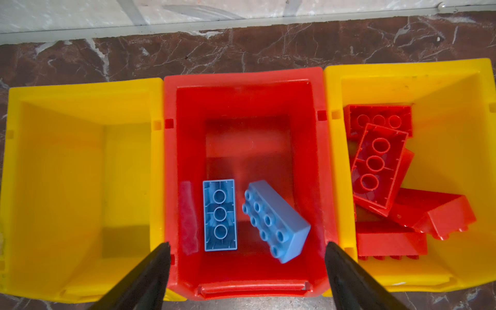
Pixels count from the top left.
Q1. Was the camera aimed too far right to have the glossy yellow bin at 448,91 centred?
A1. no

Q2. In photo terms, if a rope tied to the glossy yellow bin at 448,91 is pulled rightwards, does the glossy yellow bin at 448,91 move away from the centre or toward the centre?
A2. away from the centre

